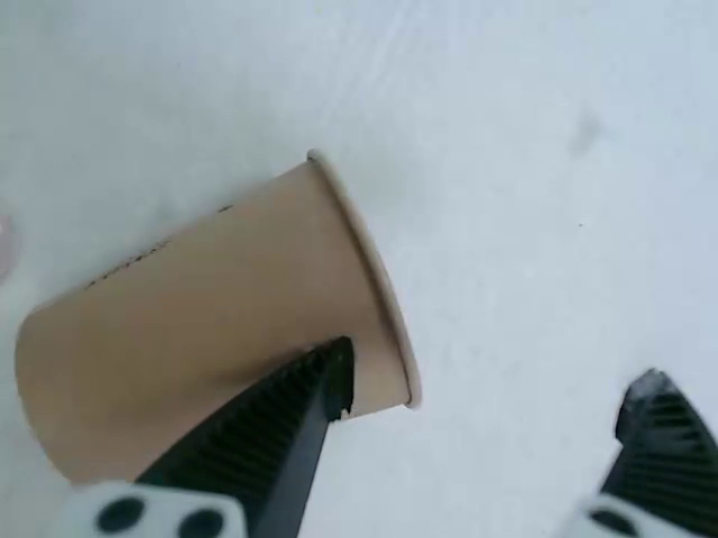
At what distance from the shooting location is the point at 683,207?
185 millimetres

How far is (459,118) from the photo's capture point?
0.164 meters

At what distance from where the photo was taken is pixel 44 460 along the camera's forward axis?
0.163m

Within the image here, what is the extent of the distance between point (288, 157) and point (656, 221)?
13.3 cm

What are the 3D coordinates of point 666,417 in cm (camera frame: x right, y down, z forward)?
(5.7, 2.8, 9.7)

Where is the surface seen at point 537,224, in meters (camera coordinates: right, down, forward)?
(0.059, -0.016, 0.176)

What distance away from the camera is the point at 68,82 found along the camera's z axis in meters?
0.143

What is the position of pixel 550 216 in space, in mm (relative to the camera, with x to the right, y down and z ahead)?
(63, -18, 177)

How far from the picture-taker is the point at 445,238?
0.172 m

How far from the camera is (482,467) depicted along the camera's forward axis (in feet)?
0.632

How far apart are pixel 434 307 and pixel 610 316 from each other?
6.8 cm

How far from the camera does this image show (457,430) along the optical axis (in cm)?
18.8

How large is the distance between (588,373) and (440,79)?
12.1 cm

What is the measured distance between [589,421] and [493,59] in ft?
0.454

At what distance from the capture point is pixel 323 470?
0.590ft

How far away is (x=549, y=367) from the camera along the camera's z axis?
0.619 feet

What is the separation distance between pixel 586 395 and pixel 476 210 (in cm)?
8.5

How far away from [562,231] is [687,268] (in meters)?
0.054
